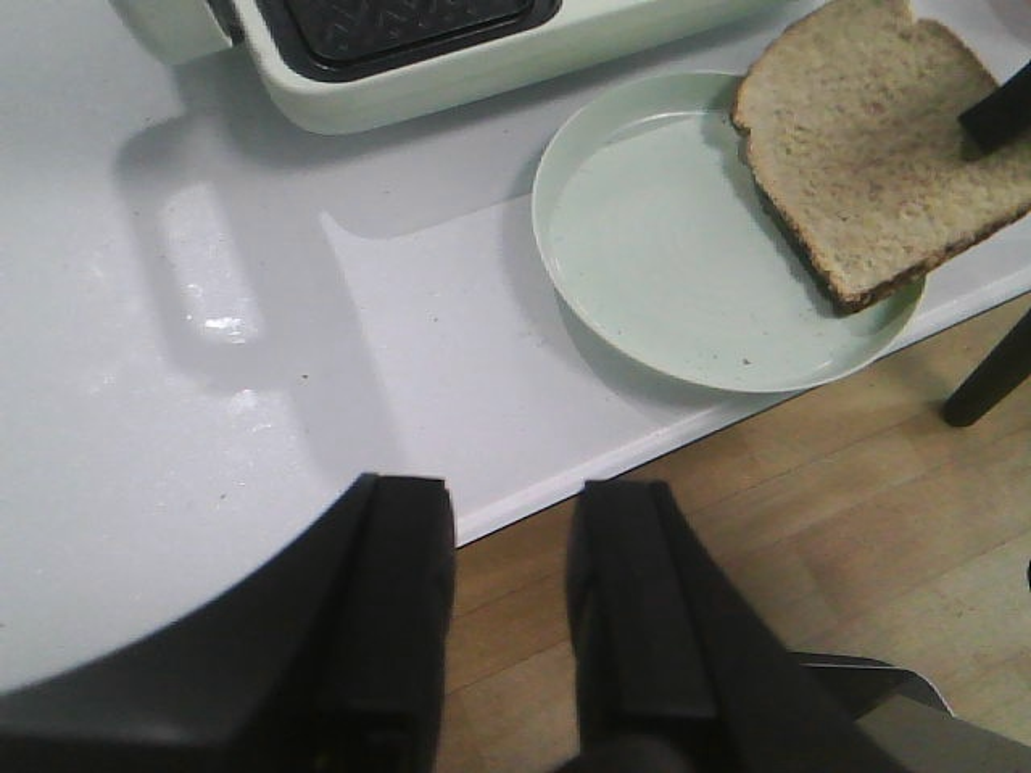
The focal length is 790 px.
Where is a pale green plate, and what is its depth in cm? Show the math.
Location: (661, 245)
Endpoints: (581, 112), (824, 380)
Apparent size = √((824 − 581)² + (380 − 112)²) = 362 px
Physical size ≈ 17.3 cm
Distance = focal length × physical size / apparent size = 790 × 17.3 / 362 = 37.8 cm
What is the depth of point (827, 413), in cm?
119.3
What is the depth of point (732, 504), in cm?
111.9
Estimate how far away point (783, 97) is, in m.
0.380
